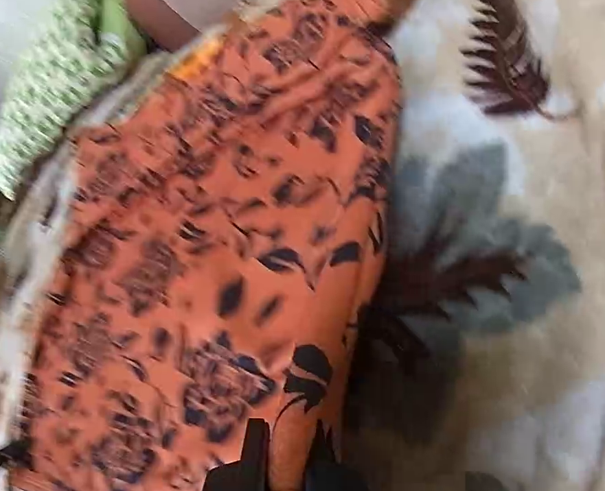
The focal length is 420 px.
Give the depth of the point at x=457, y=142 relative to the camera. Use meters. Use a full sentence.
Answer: The distance from the camera to the point at x=457, y=142 is 0.256 meters.
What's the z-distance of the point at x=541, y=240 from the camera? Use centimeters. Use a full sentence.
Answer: In camera coordinates, the point at x=541, y=240 has a depth of 19.5 centimeters.
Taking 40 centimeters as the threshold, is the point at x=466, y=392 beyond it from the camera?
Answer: nope
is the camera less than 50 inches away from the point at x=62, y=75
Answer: yep
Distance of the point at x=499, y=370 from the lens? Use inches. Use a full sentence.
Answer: The depth of the point at x=499, y=370 is 7.1 inches.
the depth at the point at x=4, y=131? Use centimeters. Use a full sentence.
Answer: The distance from the camera to the point at x=4, y=131 is 86.3 centimeters.
